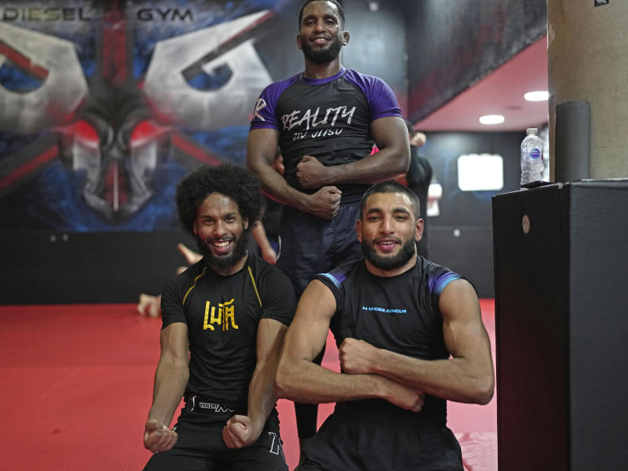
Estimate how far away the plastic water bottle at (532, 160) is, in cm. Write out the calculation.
Edge pixels: (532, 127), (532, 183)
Actual span ≈ 20.5 cm
Apparent span = 183 - 127 = 56 px
Focal length ≈ 600 px
Distance from the camera = focal length · actual span / apparent span = 600 · 20.5 / 56 = 219.6 cm
